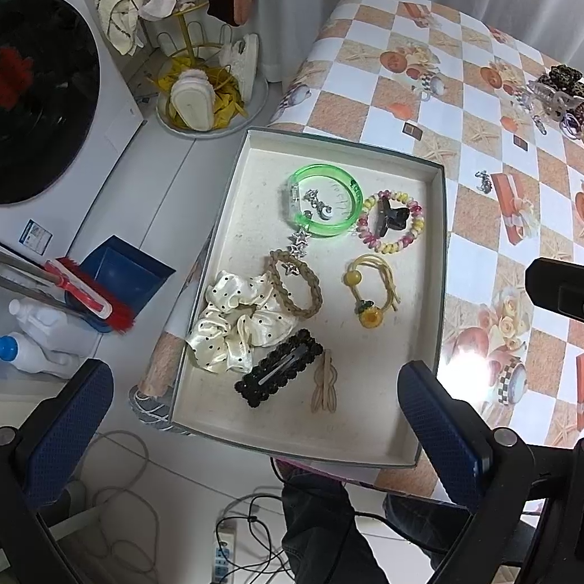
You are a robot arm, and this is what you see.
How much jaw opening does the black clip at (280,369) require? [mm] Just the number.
30
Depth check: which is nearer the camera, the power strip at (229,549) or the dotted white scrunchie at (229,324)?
dotted white scrunchie
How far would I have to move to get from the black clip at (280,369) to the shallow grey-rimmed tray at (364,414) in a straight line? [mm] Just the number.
88
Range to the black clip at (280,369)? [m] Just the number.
0.290
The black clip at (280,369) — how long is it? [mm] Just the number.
82
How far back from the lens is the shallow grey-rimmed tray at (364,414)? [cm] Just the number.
27.9
